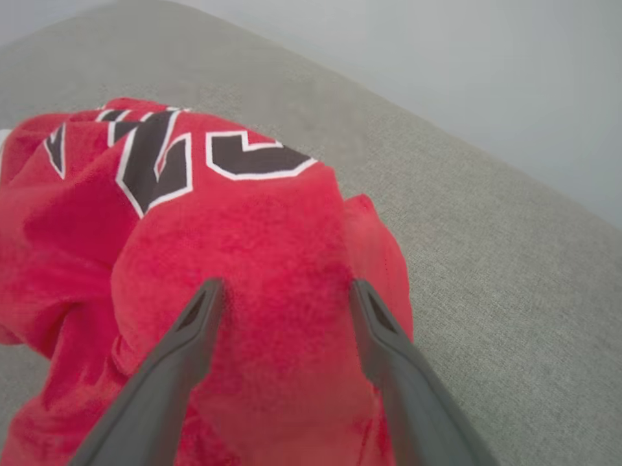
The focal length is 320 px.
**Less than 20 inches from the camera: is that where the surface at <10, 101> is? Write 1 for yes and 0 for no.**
1

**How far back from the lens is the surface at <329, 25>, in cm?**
It's 43.7 centimetres away.

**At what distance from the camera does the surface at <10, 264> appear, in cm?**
Depth: 12.1 centimetres.

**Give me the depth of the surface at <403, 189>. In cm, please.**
Roughly 24.0 centimetres.

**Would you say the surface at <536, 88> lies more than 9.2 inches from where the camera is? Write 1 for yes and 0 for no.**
1

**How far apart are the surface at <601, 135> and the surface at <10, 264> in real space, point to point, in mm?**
Looks like 486 millimetres.

